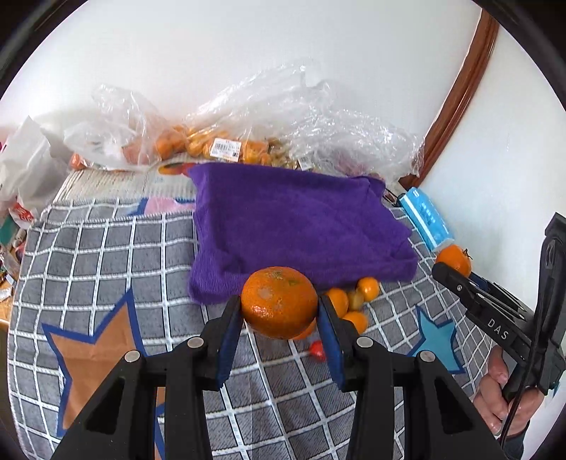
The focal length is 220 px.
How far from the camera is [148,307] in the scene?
0.19 meters

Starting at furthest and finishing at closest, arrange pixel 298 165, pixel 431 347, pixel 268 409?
pixel 298 165
pixel 431 347
pixel 268 409

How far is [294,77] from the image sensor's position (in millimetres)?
299

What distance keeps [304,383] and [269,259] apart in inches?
5.95

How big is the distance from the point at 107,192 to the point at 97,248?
110 millimetres

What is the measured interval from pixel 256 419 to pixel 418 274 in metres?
0.36

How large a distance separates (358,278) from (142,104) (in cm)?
37.4

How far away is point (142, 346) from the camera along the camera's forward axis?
159 mm

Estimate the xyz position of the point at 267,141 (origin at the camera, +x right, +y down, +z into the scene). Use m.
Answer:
(-0.024, -0.213, 0.407)

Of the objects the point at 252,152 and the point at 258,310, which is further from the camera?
the point at 252,152

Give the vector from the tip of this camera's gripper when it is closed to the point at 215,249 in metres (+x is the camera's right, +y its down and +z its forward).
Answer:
(-0.062, -0.032, 0.078)

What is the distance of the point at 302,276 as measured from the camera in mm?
117

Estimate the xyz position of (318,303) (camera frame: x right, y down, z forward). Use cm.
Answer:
(2.0, 3.0, 11.1)

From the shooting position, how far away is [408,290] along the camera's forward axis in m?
0.32

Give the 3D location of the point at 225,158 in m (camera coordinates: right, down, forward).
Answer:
(-0.098, -0.161, 0.370)

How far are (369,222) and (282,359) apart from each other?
31.1 centimetres

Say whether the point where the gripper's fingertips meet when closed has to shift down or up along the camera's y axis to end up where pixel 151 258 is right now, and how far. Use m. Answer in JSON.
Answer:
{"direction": "up", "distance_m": 0.021}

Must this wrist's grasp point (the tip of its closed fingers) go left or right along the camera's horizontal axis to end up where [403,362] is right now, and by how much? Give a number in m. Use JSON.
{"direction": "right", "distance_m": 0.048}

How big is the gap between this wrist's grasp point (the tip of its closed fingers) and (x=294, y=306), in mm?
29

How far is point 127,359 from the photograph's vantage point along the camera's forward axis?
0.193ft

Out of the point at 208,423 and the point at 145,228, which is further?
the point at 145,228

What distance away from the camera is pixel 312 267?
28.3 cm

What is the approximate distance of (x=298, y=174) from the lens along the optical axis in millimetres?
372

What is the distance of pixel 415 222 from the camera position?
1.475 ft

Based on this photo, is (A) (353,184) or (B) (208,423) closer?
(B) (208,423)

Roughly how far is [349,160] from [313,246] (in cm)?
23.5

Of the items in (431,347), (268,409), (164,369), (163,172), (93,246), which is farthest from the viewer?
(163,172)
